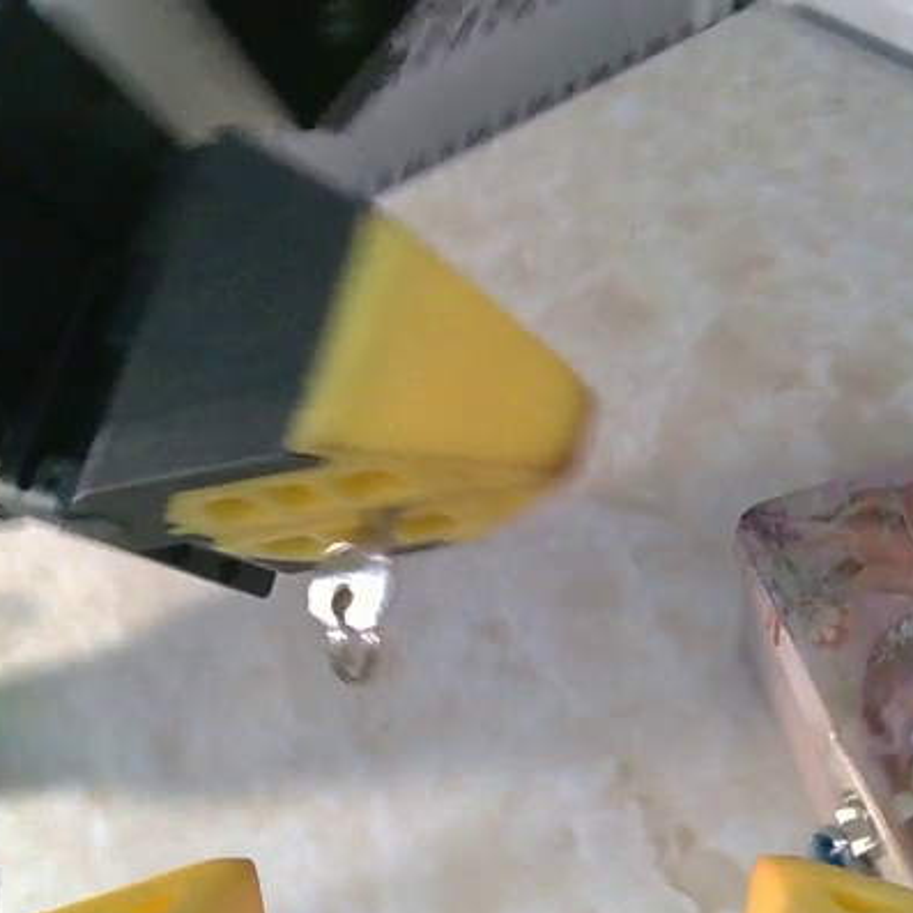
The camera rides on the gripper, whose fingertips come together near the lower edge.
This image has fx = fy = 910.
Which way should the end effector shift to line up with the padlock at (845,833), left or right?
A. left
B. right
B. right
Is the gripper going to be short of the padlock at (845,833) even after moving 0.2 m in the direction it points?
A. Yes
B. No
B. No
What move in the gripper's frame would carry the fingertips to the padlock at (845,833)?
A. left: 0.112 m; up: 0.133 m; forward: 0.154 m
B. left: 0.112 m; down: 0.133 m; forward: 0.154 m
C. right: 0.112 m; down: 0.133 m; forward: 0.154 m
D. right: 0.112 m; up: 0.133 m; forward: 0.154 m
C. right: 0.112 m; down: 0.133 m; forward: 0.154 m
